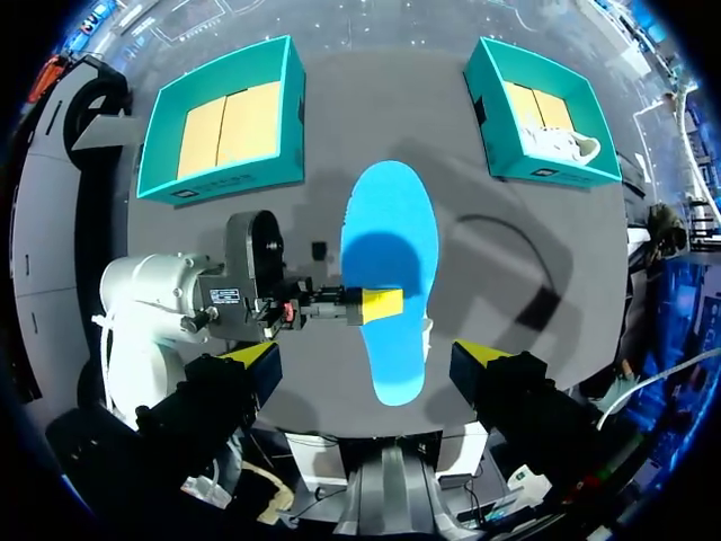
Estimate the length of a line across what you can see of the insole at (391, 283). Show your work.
True size ≈ 7.8 cm
Edges: (344, 283), (432, 283)
Size in pixels = 432 - 344 = 88 px
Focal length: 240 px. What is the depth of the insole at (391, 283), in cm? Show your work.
Depth = focal length · true size / size in pixels = 240 · 7.8 / 88 = 21.3 cm
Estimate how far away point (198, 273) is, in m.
0.184
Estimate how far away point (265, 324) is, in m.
0.140
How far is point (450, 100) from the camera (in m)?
0.438
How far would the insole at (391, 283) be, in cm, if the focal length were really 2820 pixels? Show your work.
Depth = focal length · true size / size in pixels = 2820 · 7.8 / 88 = 250.0 cm
